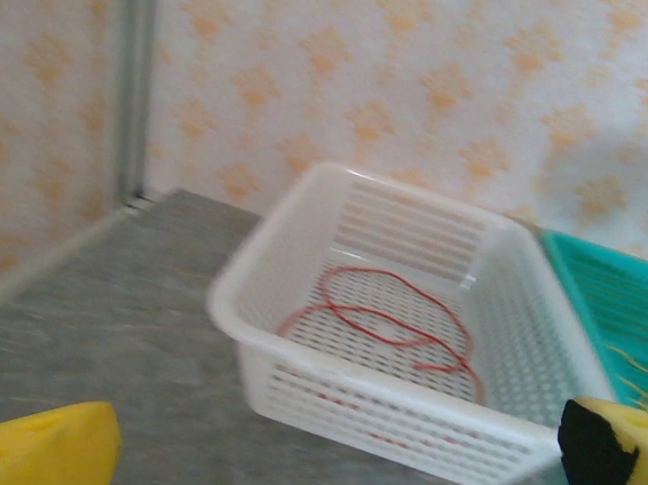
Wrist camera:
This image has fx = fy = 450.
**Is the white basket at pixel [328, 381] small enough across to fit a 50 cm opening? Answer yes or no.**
yes

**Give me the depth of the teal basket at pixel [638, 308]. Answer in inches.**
I'd say 21.4 in.

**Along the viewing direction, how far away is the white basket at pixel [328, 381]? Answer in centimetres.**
Maybe 26.0 cm.

